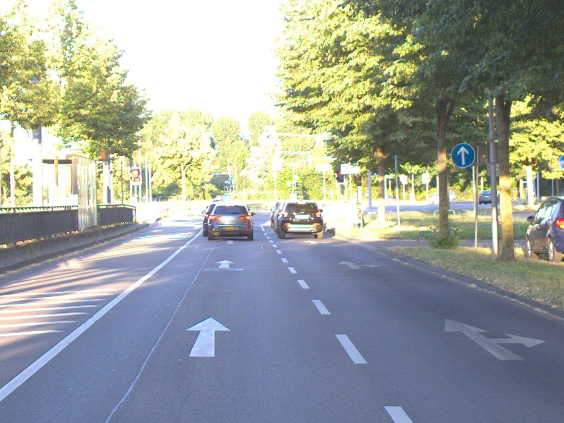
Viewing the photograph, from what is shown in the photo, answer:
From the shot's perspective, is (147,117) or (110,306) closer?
(110,306)

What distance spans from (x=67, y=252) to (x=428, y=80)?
1261 cm

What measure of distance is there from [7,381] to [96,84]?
3819cm

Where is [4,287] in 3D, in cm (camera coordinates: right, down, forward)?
(-515, 140, 2882)

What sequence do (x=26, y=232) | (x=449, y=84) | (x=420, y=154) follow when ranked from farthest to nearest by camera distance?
1. (x=420, y=154)
2. (x=26, y=232)
3. (x=449, y=84)

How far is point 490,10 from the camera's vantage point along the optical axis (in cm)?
2239

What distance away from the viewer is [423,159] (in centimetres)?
7006

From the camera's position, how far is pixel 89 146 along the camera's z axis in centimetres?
6284

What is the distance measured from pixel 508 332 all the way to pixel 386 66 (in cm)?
2149

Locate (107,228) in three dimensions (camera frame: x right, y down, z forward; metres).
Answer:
(-6.55, 0.65, 58.11)

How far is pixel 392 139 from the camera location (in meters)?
62.1

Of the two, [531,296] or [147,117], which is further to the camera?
[147,117]

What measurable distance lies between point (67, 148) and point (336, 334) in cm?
3483

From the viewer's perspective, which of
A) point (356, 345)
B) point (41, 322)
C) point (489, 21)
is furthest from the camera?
point (489, 21)

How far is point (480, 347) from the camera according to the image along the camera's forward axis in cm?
1718

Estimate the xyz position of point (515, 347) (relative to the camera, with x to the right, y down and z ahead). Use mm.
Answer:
(2547, 1480, 17052)

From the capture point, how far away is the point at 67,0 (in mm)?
52578

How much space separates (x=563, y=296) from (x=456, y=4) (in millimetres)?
4895

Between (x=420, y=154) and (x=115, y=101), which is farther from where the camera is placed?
(x=420, y=154)

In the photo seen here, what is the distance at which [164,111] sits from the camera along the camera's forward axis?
71838 mm

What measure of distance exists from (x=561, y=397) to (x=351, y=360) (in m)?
3.02

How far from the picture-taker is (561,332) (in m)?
18.9

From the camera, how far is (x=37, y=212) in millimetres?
40355
